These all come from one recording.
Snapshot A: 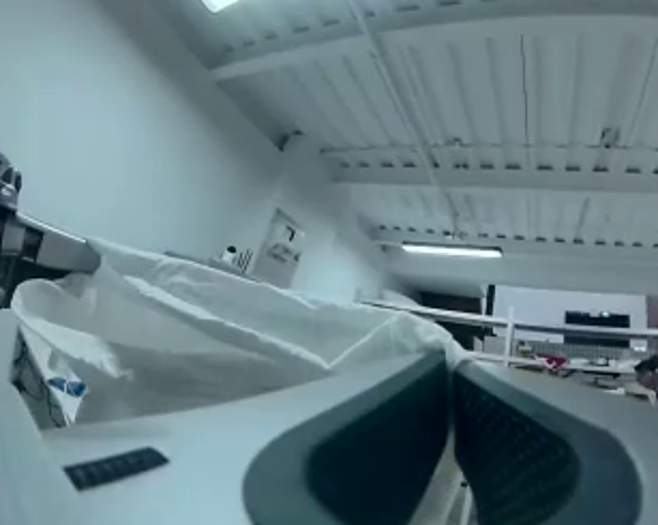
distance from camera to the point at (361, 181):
10 feet
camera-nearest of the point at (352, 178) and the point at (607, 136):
the point at (607, 136)
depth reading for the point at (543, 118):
5 feet
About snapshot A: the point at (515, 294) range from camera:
16 feet
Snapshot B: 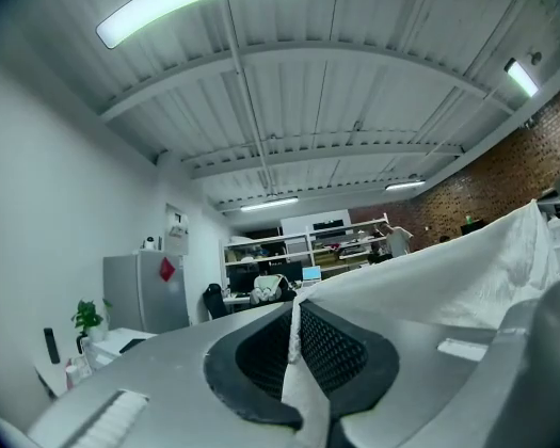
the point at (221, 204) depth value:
12 feet
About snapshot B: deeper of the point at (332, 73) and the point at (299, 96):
the point at (299, 96)
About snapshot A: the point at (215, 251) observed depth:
8 feet
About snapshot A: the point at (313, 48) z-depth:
5 feet
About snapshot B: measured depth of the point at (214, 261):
10 feet
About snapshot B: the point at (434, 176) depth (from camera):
10 feet
